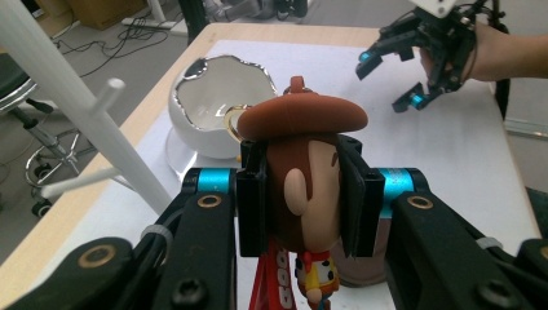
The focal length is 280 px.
Input: If you measured straight from the spot at column 89, row 85 to the spot at column 498, row 105 with a ruler, what would you get, in cm? Just the number.
Output: 193.1
Input: In this picture, how far from the camera is the spot at column 126, row 132, in cm? Just the number.
Output: 47.0
Input: the depth at the cowboy figurine at column 304, row 168, in cm? Just the number.
Output: 8.4
Input: Tell me the distance between the camera and the spot at column 317, row 63. Report lengths in cm. Just the number.
Output: 51.2
